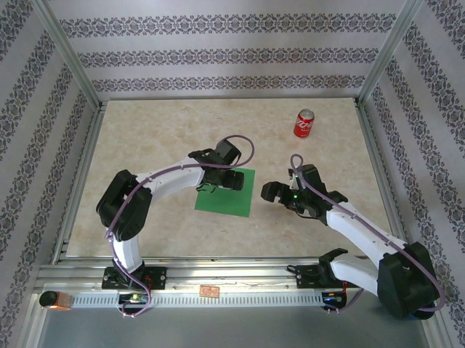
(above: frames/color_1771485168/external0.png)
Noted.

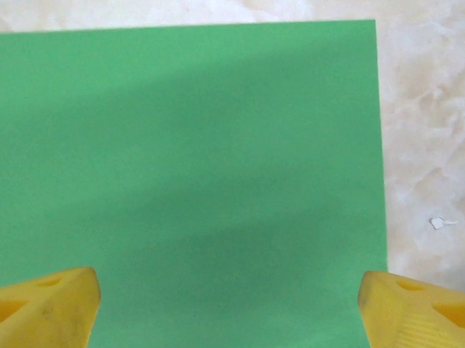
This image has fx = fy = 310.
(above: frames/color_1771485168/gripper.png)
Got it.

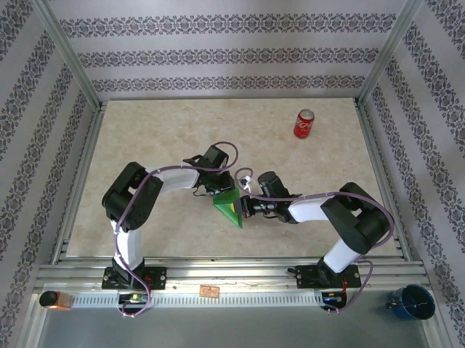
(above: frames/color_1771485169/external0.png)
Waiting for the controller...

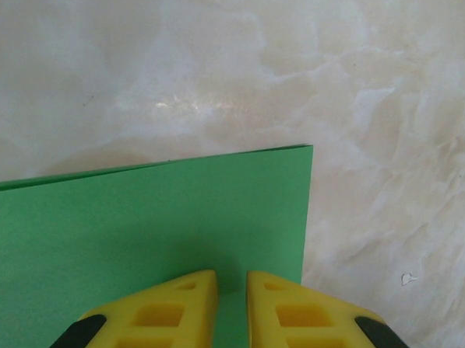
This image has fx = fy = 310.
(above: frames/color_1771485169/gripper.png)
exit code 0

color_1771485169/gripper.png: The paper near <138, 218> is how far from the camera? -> 7.5 cm
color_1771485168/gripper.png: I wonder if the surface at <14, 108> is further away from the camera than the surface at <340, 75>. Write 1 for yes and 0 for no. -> 0
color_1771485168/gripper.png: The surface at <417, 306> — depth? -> 7.0 cm
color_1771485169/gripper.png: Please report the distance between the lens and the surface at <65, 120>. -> 6.2 cm
